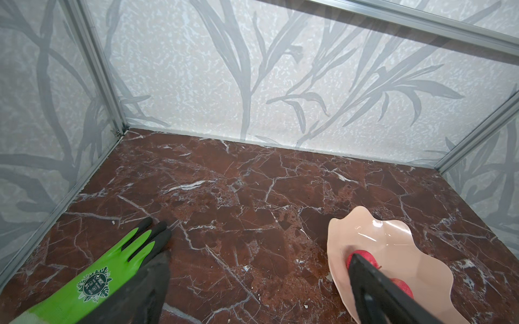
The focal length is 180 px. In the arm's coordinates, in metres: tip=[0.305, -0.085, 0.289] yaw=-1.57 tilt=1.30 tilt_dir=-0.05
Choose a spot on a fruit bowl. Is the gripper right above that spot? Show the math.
Fruit bowl: pixel (357, 232)
Where the gripper would land: below the image
Offset right in the image: about 0.285 m
Offset up in the image: about 0.170 m
Image right, in the arm's axes = (cos(yaw), sin(yaw)) = (cos(-1.57), sin(-1.57)) = (0.001, -1.000)
Image up, in the arm's axes = (-sin(yaw), cos(yaw)) = (1.000, 0.001)
Move = offset right * image right + offset up * image up = 0.285 * (0.001, -1.000) + 0.170 * (1.000, 0.001) = (0.170, -0.285) m
New position = tip + move = (0.305, -0.085) + (0.170, -0.285) = (0.475, -0.370) m
Length of the move = sqrt(0.170^2 + (-0.285)^2) = 0.332 m
Lined up (within 0.02 m)? 0.332 >= 0.02, so no
